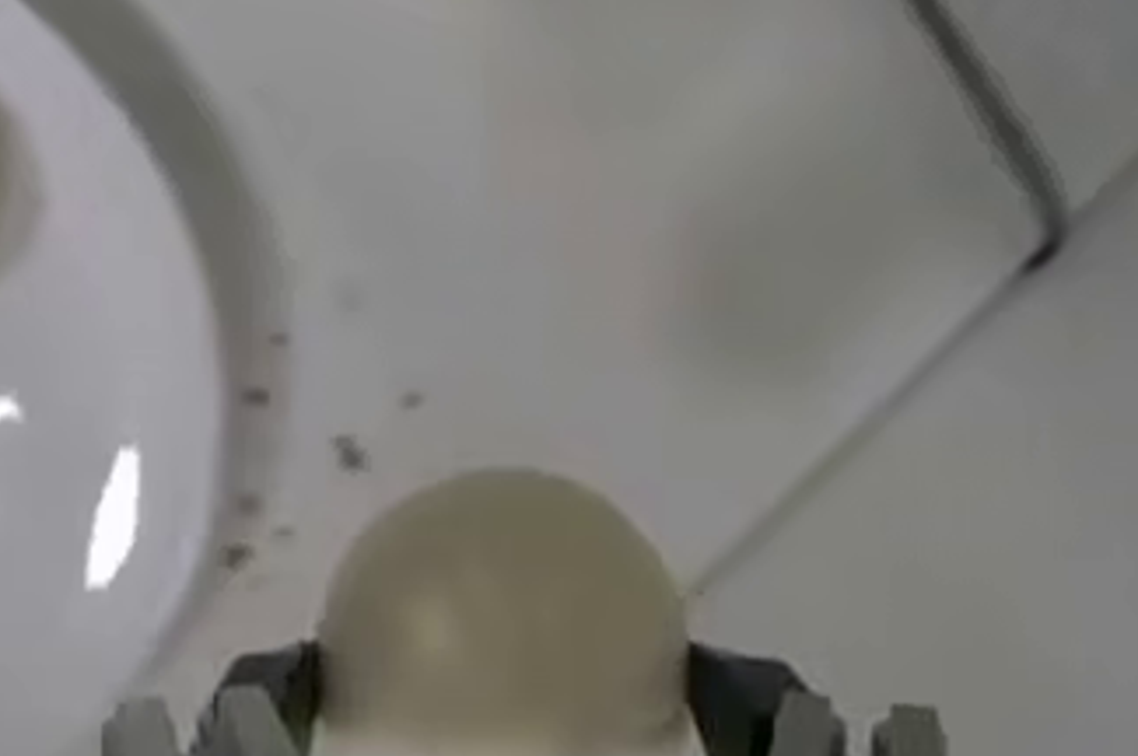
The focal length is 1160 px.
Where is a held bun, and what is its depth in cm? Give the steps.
Location: (498, 617)
Edges: (327, 616), (684, 616)
Size in the image = 684 − 327 = 357 px
Actual size ≈ 7.2 cm
Distance = focal length × actual size ÷ size in the image = 1160 × 7.2 ÷ 357 = 23.4 cm
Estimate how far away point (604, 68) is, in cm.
42.2
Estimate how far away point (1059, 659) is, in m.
0.56
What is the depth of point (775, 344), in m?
0.47
